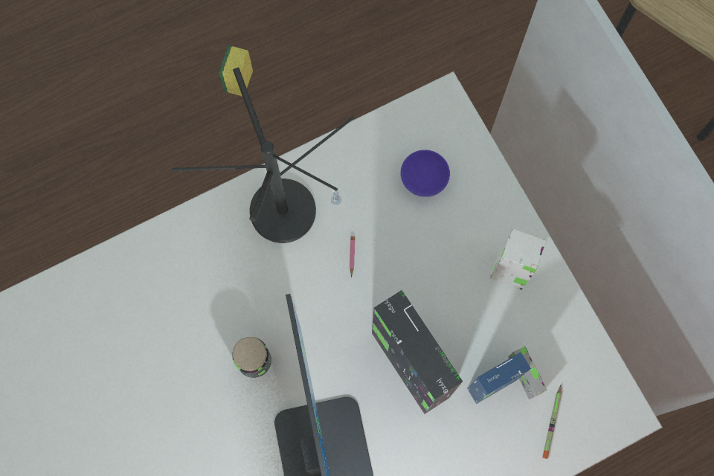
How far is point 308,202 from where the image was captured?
214.3 cm

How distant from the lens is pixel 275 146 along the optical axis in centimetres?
318.3

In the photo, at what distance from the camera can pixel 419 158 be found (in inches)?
85.42

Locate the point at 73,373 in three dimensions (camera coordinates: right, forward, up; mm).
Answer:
(-568, 2067, -272)

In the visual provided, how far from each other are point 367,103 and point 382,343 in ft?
4.447

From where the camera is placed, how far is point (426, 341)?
5.924 feet

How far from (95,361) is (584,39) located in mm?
1158

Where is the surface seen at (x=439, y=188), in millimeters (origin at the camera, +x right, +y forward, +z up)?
(171, 2150, 103)

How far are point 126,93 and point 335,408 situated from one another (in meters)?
1.580

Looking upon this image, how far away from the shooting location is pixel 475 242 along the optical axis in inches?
84.11

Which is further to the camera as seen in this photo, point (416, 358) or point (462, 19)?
point (462, 19)

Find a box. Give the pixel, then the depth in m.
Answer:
[531,377], 1.994 m

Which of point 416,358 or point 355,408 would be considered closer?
point 416,358

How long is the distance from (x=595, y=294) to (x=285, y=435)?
3.370 ft

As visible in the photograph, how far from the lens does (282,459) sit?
2.014 m

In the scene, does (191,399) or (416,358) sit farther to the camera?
(191,399)

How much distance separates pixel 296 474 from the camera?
2007 millimetres

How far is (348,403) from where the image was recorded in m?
2.042
